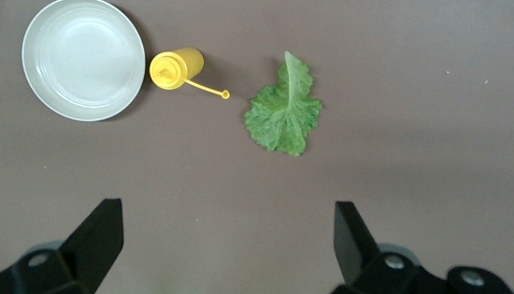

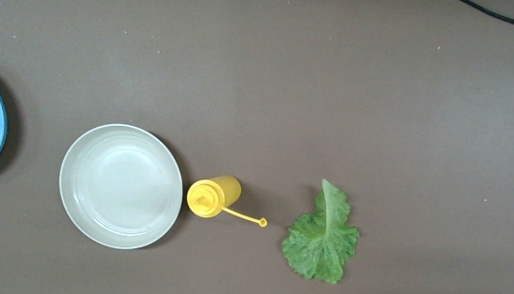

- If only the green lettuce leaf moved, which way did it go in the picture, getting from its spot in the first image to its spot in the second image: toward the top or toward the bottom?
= toward the bottom
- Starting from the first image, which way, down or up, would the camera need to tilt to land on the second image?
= up
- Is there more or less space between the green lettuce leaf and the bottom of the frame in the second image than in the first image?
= less
